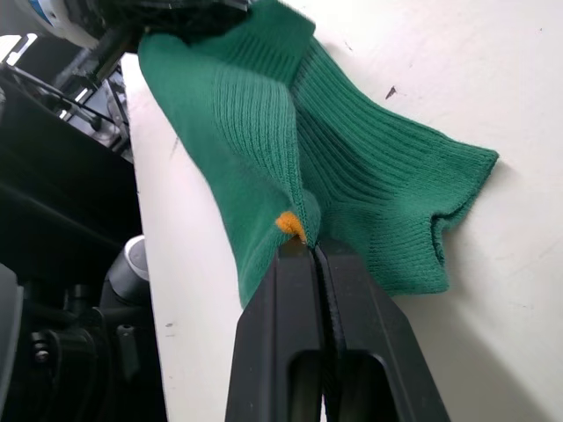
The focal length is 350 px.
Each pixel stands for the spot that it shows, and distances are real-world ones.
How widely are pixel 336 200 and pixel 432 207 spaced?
0.04 meters

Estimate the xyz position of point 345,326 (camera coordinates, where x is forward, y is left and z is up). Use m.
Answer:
(0.061, -0.011, -0.020)

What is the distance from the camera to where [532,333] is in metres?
0.09

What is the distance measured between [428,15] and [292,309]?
0.16m

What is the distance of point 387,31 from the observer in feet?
0.56

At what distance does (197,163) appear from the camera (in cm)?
16.9

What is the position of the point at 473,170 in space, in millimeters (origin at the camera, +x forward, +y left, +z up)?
(117, -66, 14)

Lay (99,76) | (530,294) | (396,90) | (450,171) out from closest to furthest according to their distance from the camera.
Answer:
(530,294)
(450,171)
(396,90)
(99,76)

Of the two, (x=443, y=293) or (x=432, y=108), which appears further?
(x=432, y=108)

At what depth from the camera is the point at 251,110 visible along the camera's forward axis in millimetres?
131

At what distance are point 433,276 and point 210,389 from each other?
0.332ft

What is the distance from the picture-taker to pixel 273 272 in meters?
0.07

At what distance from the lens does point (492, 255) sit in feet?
0.35

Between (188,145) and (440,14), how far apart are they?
0.440 feet

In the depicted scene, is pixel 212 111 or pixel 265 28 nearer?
pixel 212 111

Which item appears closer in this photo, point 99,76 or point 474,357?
point 474,357

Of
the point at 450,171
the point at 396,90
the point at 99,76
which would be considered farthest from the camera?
the point at 99,76

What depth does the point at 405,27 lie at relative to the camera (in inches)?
6.47

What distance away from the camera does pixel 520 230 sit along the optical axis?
10.5 centimetres

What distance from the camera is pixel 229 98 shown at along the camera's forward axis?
0.14m

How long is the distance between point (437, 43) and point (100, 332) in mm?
322

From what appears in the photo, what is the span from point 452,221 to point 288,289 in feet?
0.24

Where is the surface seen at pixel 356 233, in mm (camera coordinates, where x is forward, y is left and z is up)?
(123, -27, -8)
